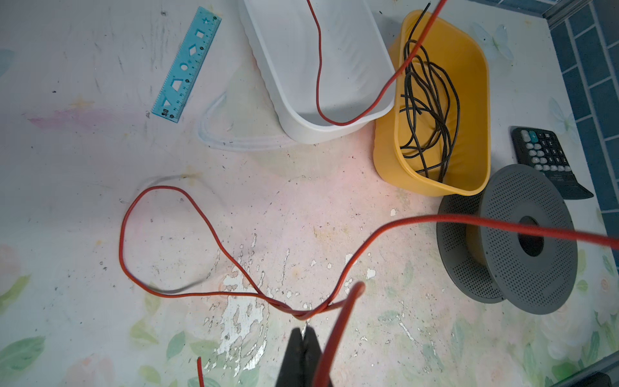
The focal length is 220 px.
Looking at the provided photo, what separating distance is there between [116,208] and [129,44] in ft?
0.628

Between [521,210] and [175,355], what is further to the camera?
[521,210]

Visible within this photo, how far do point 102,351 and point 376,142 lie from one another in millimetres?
389

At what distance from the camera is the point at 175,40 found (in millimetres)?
283

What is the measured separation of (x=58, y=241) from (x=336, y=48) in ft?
1.373

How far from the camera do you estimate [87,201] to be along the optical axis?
234 mm

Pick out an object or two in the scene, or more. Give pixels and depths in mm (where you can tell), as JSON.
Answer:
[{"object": "blue ruler", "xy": [187, 63], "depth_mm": 282}, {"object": "yellow tub", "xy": [432, 178]}, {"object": "calculator", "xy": [545, 157], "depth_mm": 423}, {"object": "cable", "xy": [212, 235]}]

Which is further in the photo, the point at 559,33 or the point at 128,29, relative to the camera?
the point at 559,33

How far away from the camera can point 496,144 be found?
1.378 ft

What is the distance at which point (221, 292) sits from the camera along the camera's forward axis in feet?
0.837

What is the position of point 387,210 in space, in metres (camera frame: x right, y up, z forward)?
(0.132, 0.001, 0.332)

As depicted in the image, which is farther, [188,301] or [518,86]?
[518,86]

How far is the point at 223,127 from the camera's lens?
28.3cm

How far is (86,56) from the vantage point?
25.4cm

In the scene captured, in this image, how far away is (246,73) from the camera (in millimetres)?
302

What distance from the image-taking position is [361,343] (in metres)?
0.291

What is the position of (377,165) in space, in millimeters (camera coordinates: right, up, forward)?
(110, 61, 311)

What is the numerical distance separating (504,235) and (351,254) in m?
0.209
